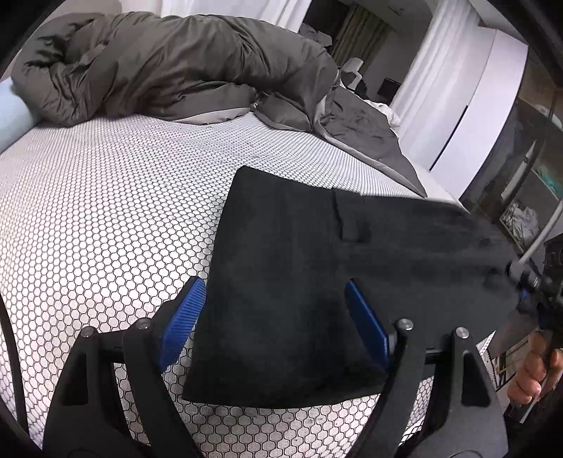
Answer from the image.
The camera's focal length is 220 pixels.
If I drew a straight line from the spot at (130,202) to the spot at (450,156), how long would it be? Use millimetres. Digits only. 2595
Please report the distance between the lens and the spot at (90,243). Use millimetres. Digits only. 170
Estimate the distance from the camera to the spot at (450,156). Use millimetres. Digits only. 1669
